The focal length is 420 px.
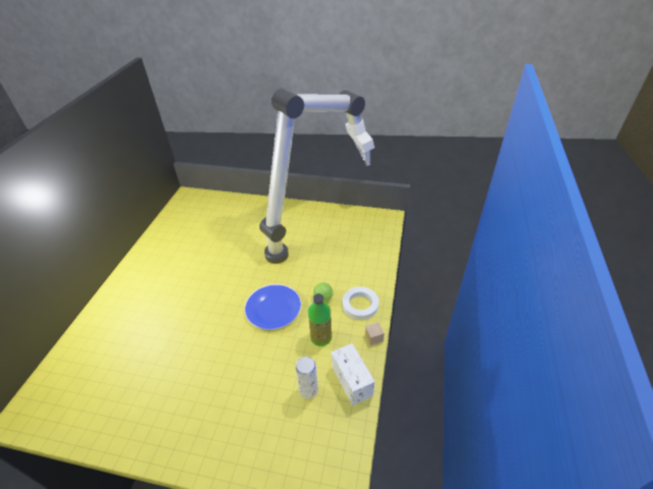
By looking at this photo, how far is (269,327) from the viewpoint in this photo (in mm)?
1285

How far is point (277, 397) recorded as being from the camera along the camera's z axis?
3.722 feet

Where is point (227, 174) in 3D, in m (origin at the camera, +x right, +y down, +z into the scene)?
(-0.423, -0.297, 1.769)

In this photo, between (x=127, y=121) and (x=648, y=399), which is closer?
(x=648, y=399)

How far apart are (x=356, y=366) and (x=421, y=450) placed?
1.021m

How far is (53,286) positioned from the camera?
1.246 meters

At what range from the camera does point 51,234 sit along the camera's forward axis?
3.987ft

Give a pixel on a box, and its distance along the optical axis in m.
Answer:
[352, 374], 1.092 m

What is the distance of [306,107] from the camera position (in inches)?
48.36

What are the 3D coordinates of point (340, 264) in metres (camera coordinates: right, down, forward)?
(0.049, 0.071, 1.493)

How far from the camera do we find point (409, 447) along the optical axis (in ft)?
6.138

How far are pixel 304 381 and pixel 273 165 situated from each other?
2.128 ft

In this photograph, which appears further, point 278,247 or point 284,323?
point 278,247

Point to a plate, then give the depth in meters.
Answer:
[272, 307], 1.356 meters

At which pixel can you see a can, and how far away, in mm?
[306,377], 1047 mm

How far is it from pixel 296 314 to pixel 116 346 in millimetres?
554

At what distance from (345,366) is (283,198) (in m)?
0.572

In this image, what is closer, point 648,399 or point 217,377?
point 648,399

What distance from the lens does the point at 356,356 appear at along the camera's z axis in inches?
44.53

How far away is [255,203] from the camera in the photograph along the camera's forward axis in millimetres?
1769
